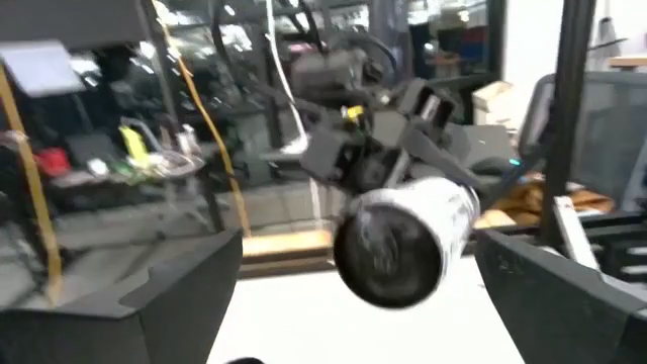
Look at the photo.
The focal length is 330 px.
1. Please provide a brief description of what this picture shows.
A white cylinder with a dark round end is held by a black robot arm above a white surface, with a cluttered workspace in the background.
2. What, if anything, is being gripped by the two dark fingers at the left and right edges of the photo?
Nothing.
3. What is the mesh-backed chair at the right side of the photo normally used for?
It is normally used for sitting on.
4. What's the forward offset of the carried can seen at (404, 238) from the fingertips along the tool axis? Measure in cm. Tell me briefly.
Close to 4.1 cm.
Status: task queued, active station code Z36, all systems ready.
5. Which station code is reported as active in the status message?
Z36
6. Sideways adjustment for the carried can seen at (404, 238)? Measure in cm. Tell me briefly.
2.7 cm to the right, more or less.
